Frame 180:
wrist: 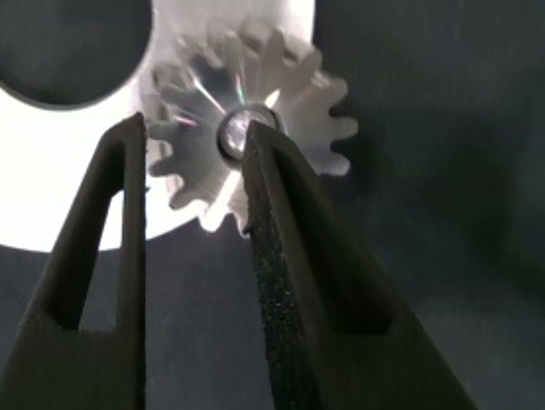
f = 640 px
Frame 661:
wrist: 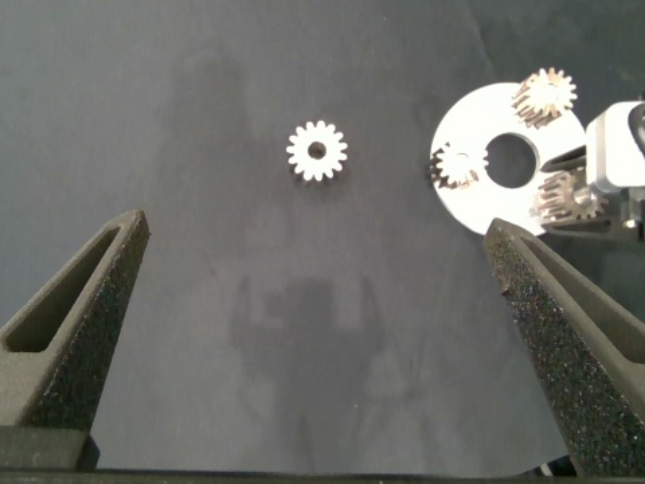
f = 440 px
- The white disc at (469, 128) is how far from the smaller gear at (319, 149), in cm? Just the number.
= 13.7
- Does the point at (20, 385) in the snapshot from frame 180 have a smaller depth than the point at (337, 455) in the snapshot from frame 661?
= Yes
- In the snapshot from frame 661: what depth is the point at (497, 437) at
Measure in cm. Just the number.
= 39.9
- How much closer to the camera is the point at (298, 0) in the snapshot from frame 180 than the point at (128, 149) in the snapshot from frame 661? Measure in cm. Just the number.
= 19.3
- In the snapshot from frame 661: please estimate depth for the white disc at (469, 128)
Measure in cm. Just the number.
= 40.6
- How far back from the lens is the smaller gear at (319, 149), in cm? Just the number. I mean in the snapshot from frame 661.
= 39.3
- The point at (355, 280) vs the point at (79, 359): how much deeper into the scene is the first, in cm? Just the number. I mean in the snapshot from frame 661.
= 31.6
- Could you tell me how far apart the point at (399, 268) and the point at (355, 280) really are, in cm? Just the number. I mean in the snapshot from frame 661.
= 4.1
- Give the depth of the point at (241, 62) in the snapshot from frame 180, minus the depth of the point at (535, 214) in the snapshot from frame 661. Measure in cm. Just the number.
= -26.4
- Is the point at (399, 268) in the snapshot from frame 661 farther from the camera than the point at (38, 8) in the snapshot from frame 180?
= Yes
